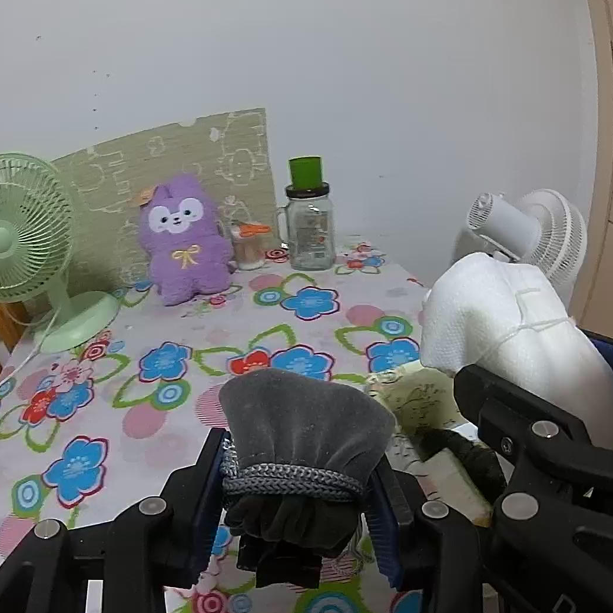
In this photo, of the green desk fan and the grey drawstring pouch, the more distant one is the green desk fan.
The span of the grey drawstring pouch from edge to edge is 3.9 cm.
